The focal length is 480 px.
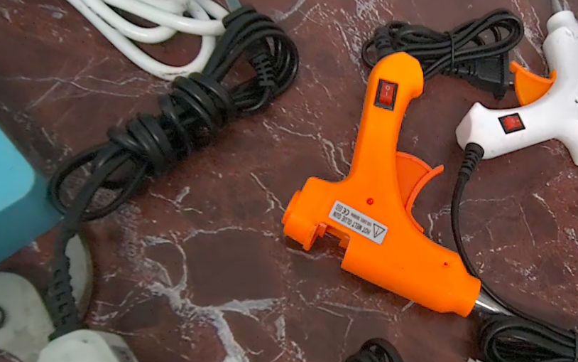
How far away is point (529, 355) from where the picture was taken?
0.215 meters

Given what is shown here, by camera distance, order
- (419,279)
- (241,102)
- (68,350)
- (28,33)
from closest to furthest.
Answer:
(68,350) < (419,279) < (241,102) < (28,33)

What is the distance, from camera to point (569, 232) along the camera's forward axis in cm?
25.4

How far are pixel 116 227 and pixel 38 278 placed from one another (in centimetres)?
3.5

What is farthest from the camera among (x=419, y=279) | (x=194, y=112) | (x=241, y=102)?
(x=241, y=102)

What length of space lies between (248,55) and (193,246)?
9.8 cm

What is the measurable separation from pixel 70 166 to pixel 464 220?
19.4cm

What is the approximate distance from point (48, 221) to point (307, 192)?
0.112m

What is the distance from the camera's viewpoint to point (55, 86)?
0.928ft

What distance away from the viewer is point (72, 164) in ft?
0.801

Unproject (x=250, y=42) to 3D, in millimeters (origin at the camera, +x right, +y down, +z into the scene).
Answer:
(-16, -67, 267)

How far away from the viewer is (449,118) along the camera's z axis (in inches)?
11.17

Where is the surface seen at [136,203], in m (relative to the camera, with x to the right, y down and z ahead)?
(-0.069, 0.011, 0.258)

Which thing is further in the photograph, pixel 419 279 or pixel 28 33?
pixel 28 33

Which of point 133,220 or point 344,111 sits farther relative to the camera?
point 344,111

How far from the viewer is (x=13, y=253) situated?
0.244 metres

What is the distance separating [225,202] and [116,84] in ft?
0.272

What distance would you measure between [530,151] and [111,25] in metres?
0.242

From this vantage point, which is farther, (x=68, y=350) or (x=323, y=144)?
(x=323, y=144)

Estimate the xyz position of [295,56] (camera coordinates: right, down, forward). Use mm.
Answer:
(7, -65, 281)

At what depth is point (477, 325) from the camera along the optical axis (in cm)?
23.3

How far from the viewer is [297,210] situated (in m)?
0.235

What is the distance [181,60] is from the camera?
0.945 ft
